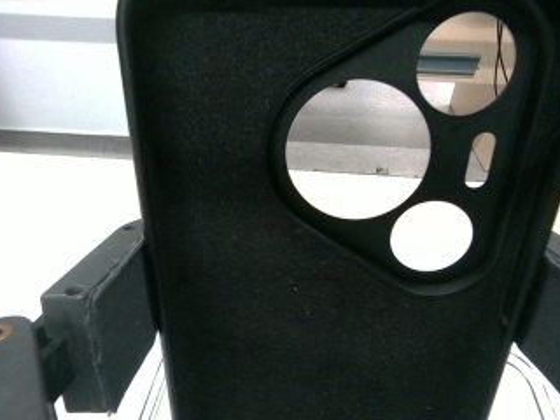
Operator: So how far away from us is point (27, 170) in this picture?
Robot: approximately 33.4 centimetres
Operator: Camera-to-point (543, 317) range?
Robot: approximately 7.3 centimetres
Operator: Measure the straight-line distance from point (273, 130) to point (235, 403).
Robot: approximately 6.4 centimetres
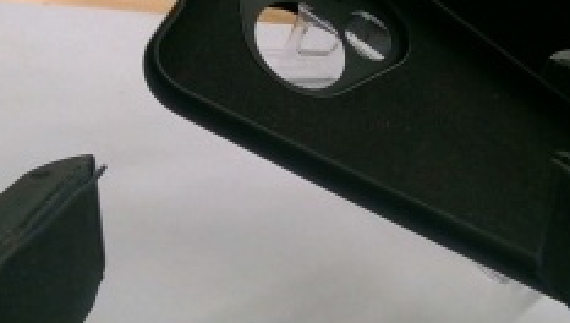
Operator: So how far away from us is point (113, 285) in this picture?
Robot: approximately 22.7 centimetres
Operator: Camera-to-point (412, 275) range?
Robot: approximately 32.0 centimetres
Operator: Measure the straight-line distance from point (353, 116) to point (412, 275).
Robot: approximately 19.8 centimetres
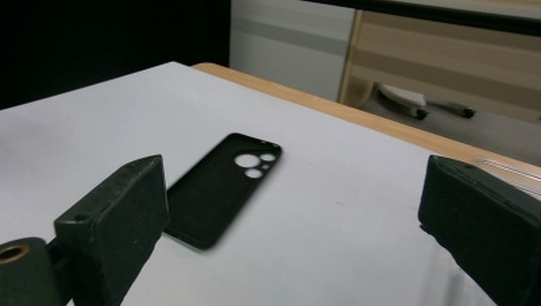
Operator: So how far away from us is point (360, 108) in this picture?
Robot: approximately 193.0 centimetres
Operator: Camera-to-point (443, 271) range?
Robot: approximately 24.6 centimetres
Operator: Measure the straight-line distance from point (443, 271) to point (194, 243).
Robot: approximately 21.1 centimetres
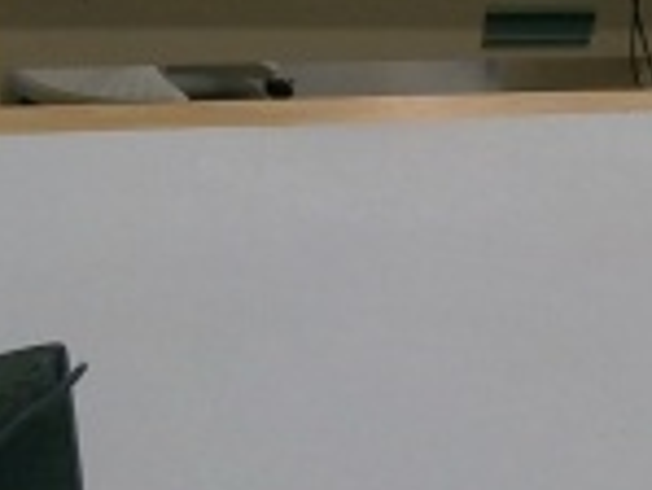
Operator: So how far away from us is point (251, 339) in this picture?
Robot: approximately 29.8 centimetres
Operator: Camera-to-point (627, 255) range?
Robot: approximately 36.5 centimetres
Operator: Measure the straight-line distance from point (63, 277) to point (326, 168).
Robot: approximately 14.0 centimetres
